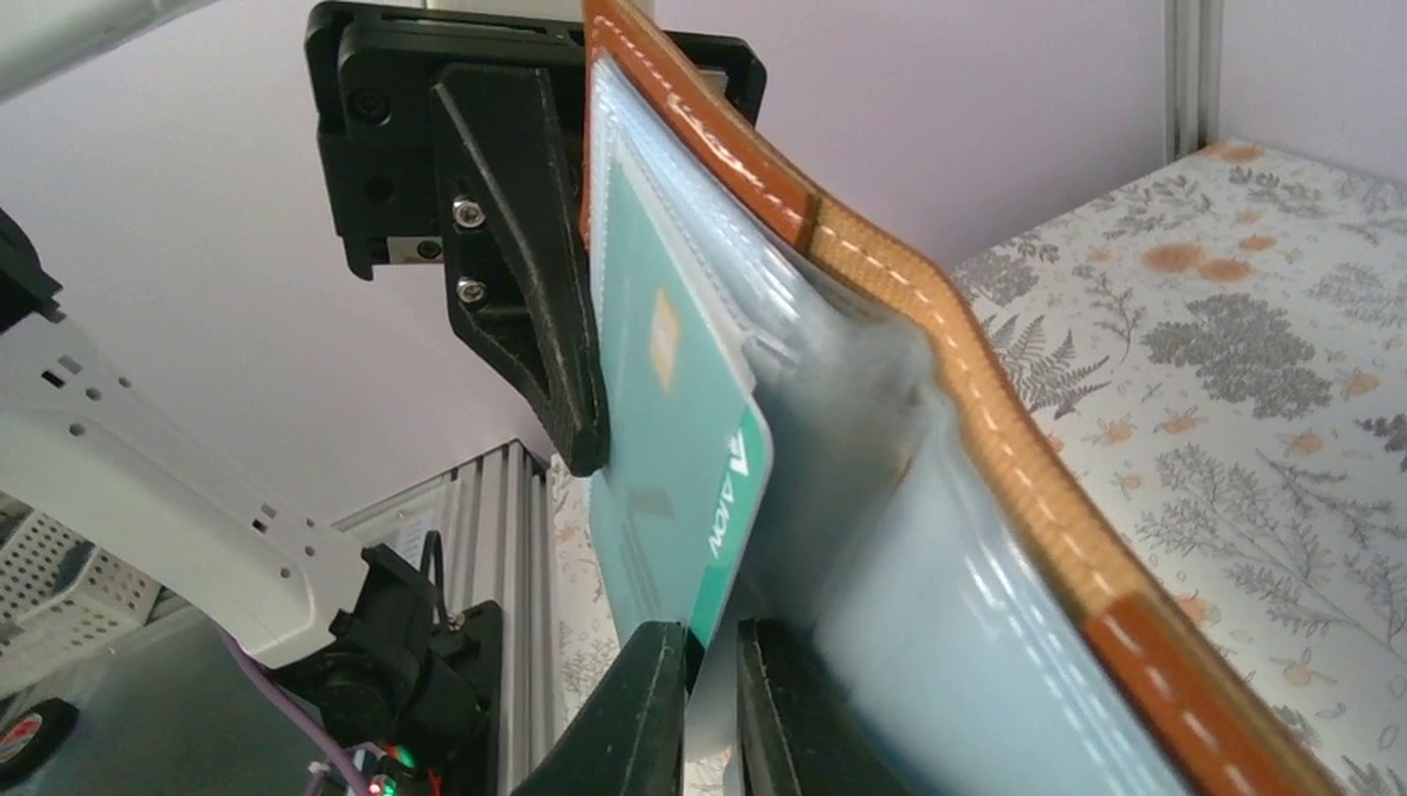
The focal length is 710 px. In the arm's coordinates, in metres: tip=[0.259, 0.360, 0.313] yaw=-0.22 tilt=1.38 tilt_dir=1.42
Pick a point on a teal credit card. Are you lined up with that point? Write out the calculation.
Teal credit card: pixel (681, 481)
Spot straight below the gripper: (720, 657)
Offset right in the picture ≈ 0.002 m
Offset up in the picture ≈ 0.012 m
Picture right, in the arm's axes = (cos(yaw), sin(yaw)) = (cos(-0.22), sin(-0.22)) = (0.976, -0.218)
Picture up, in the arm's axes = (-sin(yaw), cos(yaw)) = (0.218, 0.976)
Move = offset right · picture right + offset up · picture up = 0.002 · (0.976, -0.218) + 0.012 · (0.218, 0.976) = (0.005, 0.011) m
Target = tip + move = (0.259, 0.360) + (0.005, 0.011) = (0.264, 0.371) m
Distance to move = √(0.005² + 0.011²) = 0.012 m
Lined up (within 0.02 m)? 0.012 < 0.02, so yes
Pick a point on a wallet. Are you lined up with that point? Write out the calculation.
Wallet: pixel (1027, 672)
Spot straight below the gripper: (720, 657)
Offset right in the picture ≈ 0.035 m
Offset up in the picture ≈ -0.020 m
Picture right, in the arm's axes = (cos(yaw), sin(yaw)) = (cos(-0.22), sin(-0.22)) = (0.976, -0.218)
Picture up, in the arm's axes = (-sin(yaw), cos(yaw)) = (0.218, 0.976)
Move = offset right · picture right + offset up · picture up = 0.035 · (0.976, -0.218) + (-0.020) · (0.218, 0.976) = (0.030, -0.027) m
Target = tip + move = (0.259, 0.360) + (0.030, -0.027) = (0.289, 0.333) m
Distance to move = √(0.030² + (-0.027)²) = 0.040 m
Lined up (within 0.02 m)? 0.040 ≥ 0.02, so no
